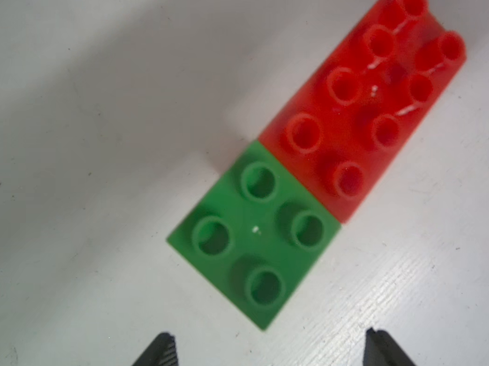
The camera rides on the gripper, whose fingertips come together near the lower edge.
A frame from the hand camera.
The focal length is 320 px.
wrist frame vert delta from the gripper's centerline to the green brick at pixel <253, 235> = up by 0.041 metres
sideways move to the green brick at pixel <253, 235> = left by 0.005 metres
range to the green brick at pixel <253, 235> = 0.076 metres
